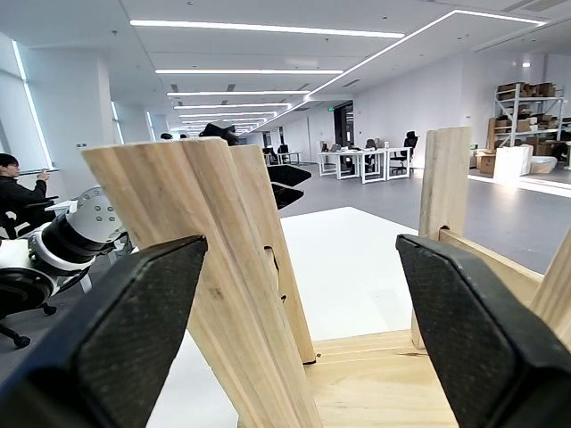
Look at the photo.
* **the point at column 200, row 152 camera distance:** 4.0 inches
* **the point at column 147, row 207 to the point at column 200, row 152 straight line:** 1.1 inches
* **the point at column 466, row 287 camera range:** 2.5 inches
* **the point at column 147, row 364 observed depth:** 2.7 inches
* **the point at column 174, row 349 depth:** 3.2 inches
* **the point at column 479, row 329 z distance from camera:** 2.4 inches
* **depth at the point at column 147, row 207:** 4.0 inches
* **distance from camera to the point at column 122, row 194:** 3.8 inches
